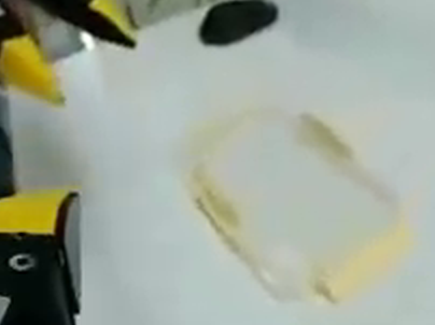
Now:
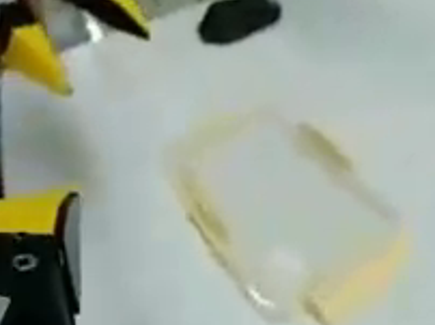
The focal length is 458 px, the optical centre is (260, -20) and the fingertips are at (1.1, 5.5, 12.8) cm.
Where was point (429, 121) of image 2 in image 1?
[425, 113]
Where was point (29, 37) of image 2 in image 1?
[19, 49]
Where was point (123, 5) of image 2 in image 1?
[111, 17]
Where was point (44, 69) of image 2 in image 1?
[35, 80]
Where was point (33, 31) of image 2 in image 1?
[23, 42]
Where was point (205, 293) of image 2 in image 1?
[216, 278]
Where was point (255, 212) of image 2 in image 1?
[262, 201]
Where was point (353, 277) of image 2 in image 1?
[357, 257]
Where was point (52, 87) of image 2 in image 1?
[44, 96]
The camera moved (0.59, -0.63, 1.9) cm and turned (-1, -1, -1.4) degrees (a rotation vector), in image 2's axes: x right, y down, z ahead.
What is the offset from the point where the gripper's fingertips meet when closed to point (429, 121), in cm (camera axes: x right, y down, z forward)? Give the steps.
Same point in image 1: (425, 113)
Lens distortion: too large to triangulate
Depth: about 34.1 cm
Right of the camera: about 13.7 cm
Down from the camera: about 11.4 cm
From the fingertips = (right, down, depth) - fingertips = (13.7, 11.4, 34.1) - (1.1, 5.5, 12.8) = (12.6, 5.9, 21.3) cm
If I closed now, would that point be between the fingertips? no
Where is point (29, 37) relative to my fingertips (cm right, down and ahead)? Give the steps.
Same point in image 1: (19, 49)
Lens distortion: too large to triangulate
Depth: about 25.7 cm
Right of the camera: about -14.4 cm
Down from the camera: about 3.5 cm
From the fingertips = (right, down, depth) - fingertips = (-14.4, 3.5, 25.7) - (1.1, 5.5, 12.8) = (-15.5, -2.0, 12.9) cm
If I closed now, would that point be between the fingertips? no
